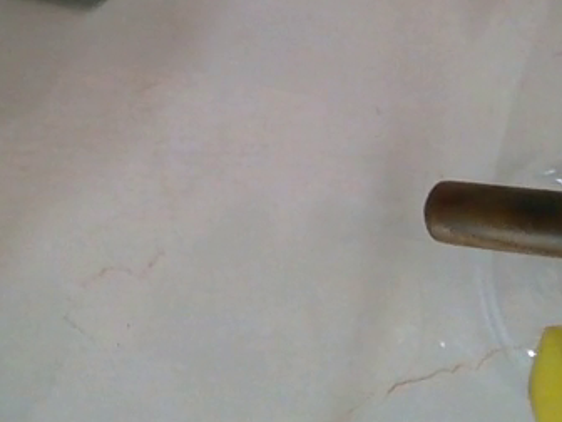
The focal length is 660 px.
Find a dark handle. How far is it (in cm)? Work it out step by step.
Position in the image: (465, 215)
Endpoints: (528, 253), (535, 189)
Apparent span = √((535 - 528)² + (253 - 189)²) = 64 px
Actual span ≈ 2.0 cm
Depth = focal length × actual span / apparent span = 660 × 2.0 / 64 = 20.6 cm
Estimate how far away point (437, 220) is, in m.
0.222
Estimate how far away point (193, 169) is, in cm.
22.2
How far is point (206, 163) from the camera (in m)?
0.225
